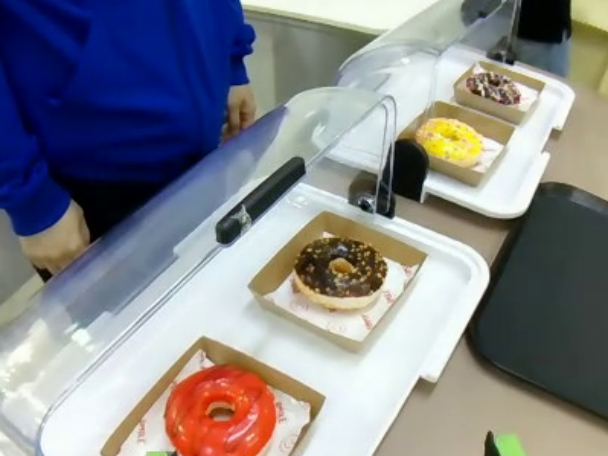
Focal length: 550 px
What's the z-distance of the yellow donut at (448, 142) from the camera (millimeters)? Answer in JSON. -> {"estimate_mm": 732}
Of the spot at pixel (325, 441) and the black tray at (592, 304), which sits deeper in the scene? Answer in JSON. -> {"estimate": "black tray at (592, 304)"}
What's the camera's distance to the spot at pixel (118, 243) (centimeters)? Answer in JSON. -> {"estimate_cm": 37.9}
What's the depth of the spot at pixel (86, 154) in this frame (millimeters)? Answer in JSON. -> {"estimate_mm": 596}
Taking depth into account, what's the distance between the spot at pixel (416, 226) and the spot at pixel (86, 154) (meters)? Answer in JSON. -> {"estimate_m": 0.385}
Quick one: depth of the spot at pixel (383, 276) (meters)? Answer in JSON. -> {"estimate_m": 0.549}
